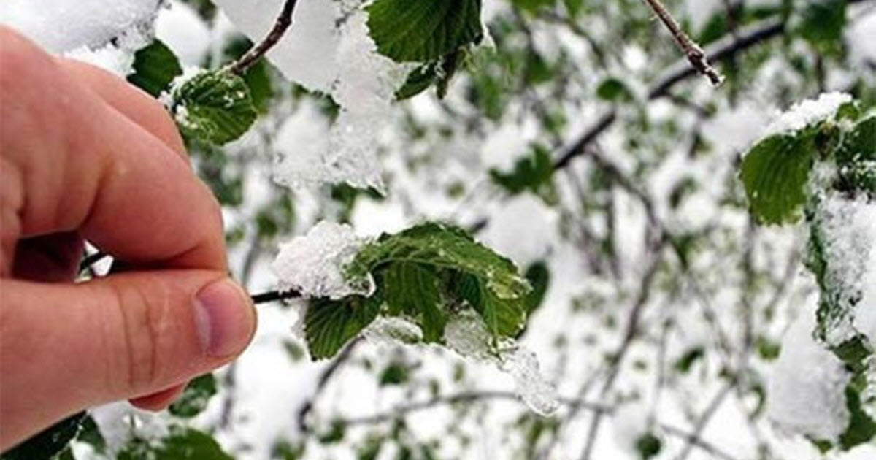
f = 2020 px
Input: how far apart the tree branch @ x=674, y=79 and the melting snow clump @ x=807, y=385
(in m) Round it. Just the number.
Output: 0.33
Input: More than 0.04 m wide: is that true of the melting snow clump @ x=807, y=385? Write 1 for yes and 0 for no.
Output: 0
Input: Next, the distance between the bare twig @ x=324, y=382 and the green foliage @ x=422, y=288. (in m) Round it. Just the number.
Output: 0.49
